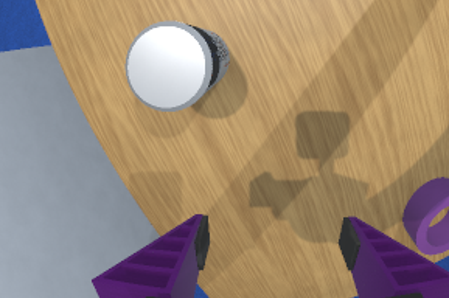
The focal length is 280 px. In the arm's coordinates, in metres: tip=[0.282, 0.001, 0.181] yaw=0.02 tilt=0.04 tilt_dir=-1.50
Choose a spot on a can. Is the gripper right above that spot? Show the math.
Can: pixel (174, 64)
Where the gripper would land: (266, 119)
Gap right in the picture ≈ -0.068 m
Gap up in the picture ≈ 0.072 m
Picture right, in the arm's axes = (cos(yaw), sin(yaw)) = (cos(0.02), sin(0.02)) = (1.000, 0.020)
Picture up, in the arm's axes = (-sin(yaw), cos(yaw)) = (-0.020, 1.000)
Move = gap right · picture right + gap up · picture up = -0.068 · (1.000, 0.020) + 0.072 · (-0.020, 1.000) = (-0.069, 0.071) m
New position = tip + move = (0.282, 0.001) + (-0.069, 0.071) = (0.213, 0.072) m
Distance to move = √((-0.069)² + 0.071²) = 0.099 m
Lined up (within 0.02 m)? 0.099 ≥ 0.02, so no
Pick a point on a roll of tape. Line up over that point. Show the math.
Roll of tape: pixel (429, 205)
Where the gripper would land: (266, 119)
Gap right in the picture ≈ 0.222 m
Gap up in the picture ≈ -0.094 m
Picture right, in the arm's axes = (cos(yaw), sin(yaw)) = (cos(0.02), sin(0.02)) = (1.000, 0.020)
Picture up, in the arm's axes = (-sin(yaw), cos(yaw)) = (-0.020, 1.000)
Move = gap right · picture right + gap up · picture up = 0.222 · (1.000, 0.020) + (-0.094) · (-0.020, 1.000) = (0.224, -0.090) m
New position = tip + move = (0.282, 0.001) + (0.224, -0.090) = (0.506, -0.089) m
Distance to move = √(0.224² + (-0.090)²) = 0.241 m
Lined up to begin with (within 0.02 m)? 0.241 ≥ 0.02, so no
